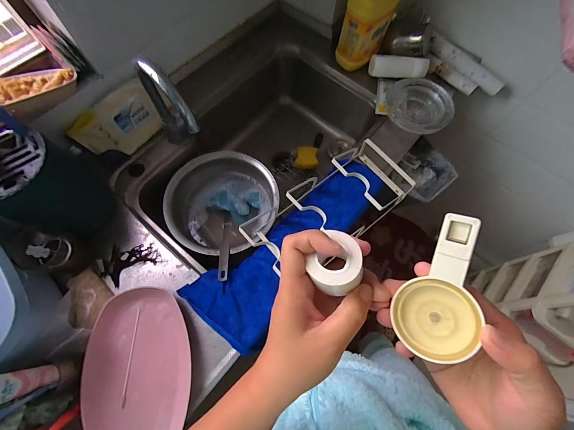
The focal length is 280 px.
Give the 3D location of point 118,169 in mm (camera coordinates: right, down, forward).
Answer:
(-428, -116, 705)

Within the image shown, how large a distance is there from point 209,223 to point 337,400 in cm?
56.3

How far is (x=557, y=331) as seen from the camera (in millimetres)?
793

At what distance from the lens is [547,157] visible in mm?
979

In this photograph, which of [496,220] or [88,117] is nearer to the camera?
[88,117]

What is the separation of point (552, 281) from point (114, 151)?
1.307 m

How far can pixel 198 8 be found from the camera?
74.1 centimetres

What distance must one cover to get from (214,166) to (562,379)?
1.327 metres

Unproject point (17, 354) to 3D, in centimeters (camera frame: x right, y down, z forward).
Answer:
(-41.6, 21.5, 42.7)

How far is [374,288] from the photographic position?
0.235 metres

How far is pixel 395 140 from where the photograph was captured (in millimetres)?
773

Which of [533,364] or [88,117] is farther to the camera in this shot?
[88,117]

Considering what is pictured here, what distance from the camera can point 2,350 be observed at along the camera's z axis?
0.393 m

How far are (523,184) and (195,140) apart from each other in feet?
4.065

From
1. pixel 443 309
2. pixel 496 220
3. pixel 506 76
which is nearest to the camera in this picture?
pixel 443 309

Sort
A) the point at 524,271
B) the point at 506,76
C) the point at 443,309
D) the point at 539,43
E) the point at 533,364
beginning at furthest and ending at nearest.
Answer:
the point at 524,271 → the point at 506,76 → the point at 539,43 → the point at 443,309 → the point at 533,364

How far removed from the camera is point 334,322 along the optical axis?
217 mm

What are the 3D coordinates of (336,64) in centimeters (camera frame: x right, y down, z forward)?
(15.6, -47.7, 87.5)

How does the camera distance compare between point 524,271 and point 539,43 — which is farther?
point 524,271

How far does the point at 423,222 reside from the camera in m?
1.496

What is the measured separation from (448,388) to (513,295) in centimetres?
104.4

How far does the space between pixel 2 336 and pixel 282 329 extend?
1.432 feet

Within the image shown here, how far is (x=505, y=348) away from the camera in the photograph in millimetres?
181
